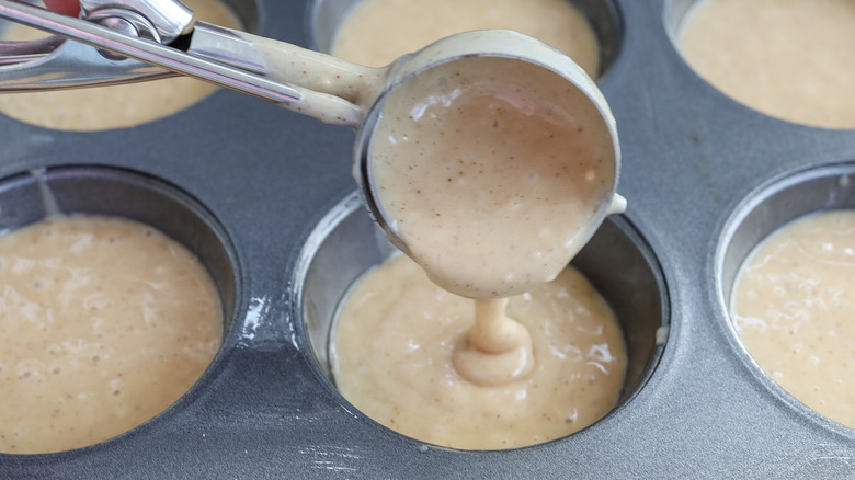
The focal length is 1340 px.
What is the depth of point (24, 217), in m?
0.275
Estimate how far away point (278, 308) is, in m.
0.249
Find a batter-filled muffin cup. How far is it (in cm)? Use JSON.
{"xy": [596, 264], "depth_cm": 27.1}
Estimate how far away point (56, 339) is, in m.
0.259
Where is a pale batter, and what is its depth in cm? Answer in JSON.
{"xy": [454, 407], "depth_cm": 25.1}
